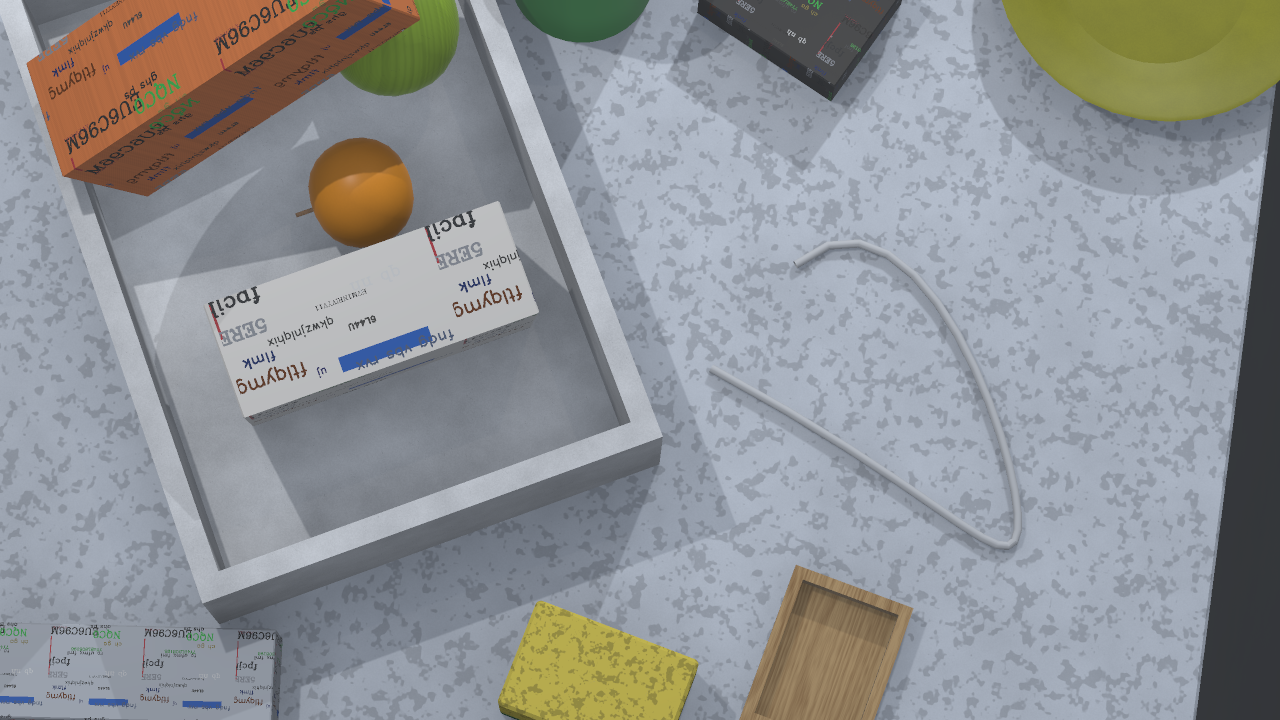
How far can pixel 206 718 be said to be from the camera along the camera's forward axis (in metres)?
1.591

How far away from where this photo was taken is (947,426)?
167.5 cm

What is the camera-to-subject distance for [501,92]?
5.445ft

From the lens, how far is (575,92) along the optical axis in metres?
1.718

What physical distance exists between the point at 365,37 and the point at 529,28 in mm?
186

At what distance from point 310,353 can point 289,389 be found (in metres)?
0.022

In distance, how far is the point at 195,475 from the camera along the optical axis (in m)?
1.658

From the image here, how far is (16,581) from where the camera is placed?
64.78 inches

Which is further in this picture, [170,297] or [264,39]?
[170,297]

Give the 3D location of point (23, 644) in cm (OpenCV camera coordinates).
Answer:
(-33.2, 15.3, 159.8)

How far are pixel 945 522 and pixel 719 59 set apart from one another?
300 mm

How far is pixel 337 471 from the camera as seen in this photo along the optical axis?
5.446ft

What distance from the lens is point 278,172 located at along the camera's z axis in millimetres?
1700

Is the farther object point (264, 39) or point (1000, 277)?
point (1000, 277)

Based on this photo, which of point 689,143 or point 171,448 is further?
point 689,143

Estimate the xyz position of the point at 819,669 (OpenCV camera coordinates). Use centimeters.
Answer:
(9.9, 17.1, 163.9)

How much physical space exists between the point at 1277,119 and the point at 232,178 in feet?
2.670
